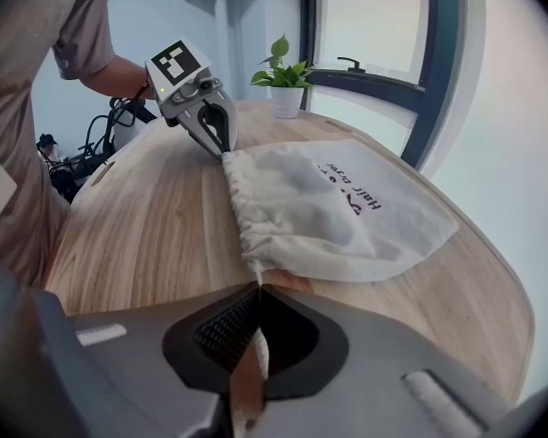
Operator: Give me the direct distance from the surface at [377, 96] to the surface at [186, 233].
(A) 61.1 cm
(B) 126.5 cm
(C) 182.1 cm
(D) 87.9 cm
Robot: (D)
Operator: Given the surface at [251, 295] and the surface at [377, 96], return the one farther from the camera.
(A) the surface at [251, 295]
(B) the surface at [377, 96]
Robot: (B)
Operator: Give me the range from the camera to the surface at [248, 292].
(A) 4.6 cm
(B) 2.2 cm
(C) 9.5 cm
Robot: (C)
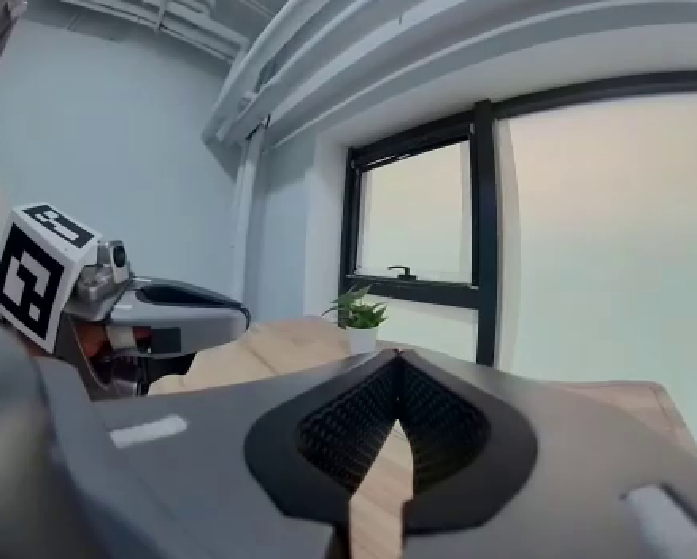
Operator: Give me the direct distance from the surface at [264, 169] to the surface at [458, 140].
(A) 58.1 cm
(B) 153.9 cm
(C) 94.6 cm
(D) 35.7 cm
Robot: (B)
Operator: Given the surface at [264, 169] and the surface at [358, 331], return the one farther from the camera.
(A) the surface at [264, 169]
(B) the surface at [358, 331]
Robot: (A)
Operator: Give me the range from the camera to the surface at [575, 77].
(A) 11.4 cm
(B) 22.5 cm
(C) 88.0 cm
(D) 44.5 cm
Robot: (D)
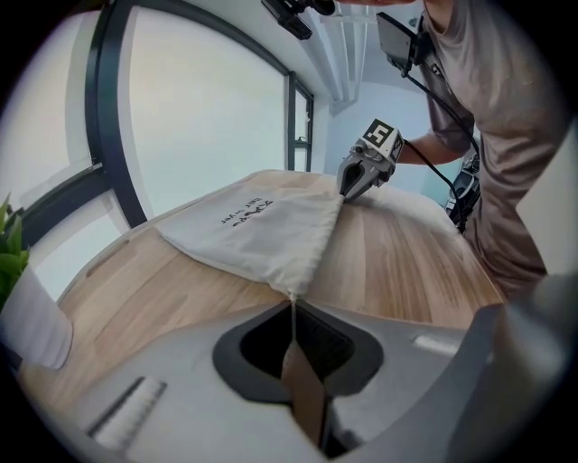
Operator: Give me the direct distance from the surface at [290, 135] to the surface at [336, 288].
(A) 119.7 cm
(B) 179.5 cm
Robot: (B)
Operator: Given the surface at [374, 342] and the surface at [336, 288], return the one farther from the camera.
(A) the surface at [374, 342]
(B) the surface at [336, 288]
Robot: (B)
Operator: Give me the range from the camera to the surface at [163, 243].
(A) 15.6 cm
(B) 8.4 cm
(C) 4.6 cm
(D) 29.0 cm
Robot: (A)
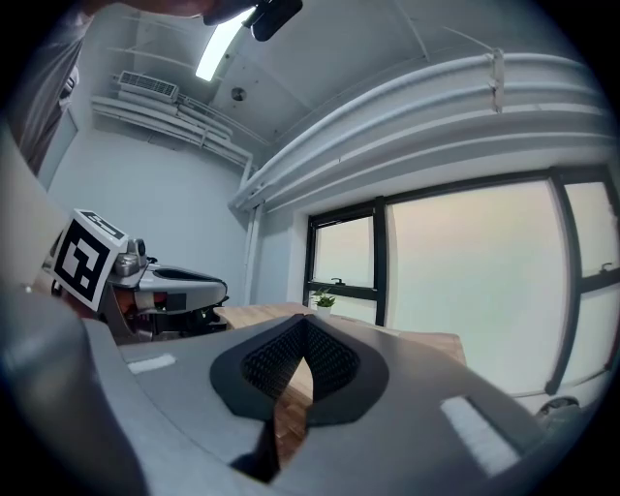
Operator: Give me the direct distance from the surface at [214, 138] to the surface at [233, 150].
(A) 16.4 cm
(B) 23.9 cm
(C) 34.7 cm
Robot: (C)
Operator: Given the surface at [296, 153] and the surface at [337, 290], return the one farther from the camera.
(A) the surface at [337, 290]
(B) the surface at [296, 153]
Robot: (A)
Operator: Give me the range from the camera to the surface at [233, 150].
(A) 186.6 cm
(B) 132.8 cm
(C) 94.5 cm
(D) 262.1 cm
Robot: (A)
